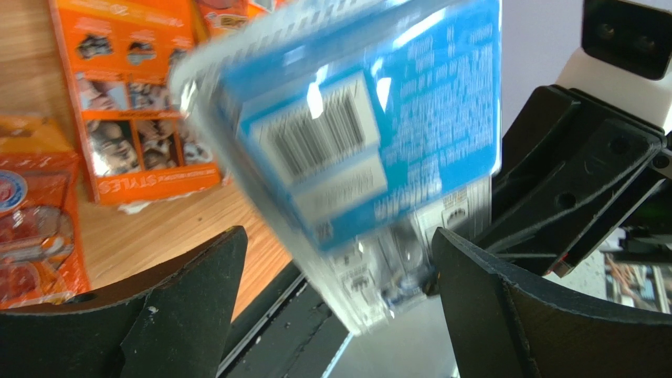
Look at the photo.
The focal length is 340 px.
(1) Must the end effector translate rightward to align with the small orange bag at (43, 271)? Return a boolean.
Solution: False
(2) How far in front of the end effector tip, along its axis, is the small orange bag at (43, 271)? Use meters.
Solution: 0.014 meters
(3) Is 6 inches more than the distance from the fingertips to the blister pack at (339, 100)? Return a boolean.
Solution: True
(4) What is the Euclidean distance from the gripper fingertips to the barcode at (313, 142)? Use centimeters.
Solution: 5.8 centimeters
